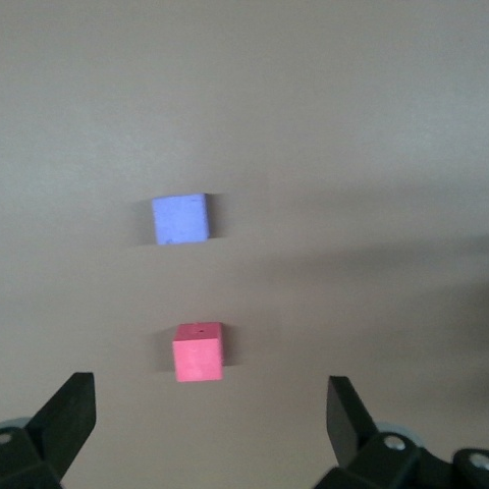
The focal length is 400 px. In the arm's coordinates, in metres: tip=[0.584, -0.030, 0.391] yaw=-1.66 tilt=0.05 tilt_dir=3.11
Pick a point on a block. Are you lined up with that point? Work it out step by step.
Block: pixel (198, 340)
Where the gripper would land: (228, 254)
Error right in the image ≈ -0.042 m
Error up in the image ≈ -0.107 m
Image right, in the arm's axes = (cos(yaw), sin(yaw)) = (cos(-1.66), sin(-1.66)) = (-0.089, -0.996)
Image up, in the arm's axes = (-sin(yaw), cos(yaw)) = (0.996, -0.089)
Move = error right · image right + error up · image up = -0.042 · (-0.089, -0.996) + (-0.107) · (0.996, -0.089) = (-0.103, 0.051) m
Target = tip + move = (0.584, -0.030) + (-0.103, 0.051) = (0.481, 0.021) m
Distance to move = √((-0.103)² + 0.051²) = 0.115 m
Lined up (within 0.02 m)? 0.115 ≥ 0.02, so no
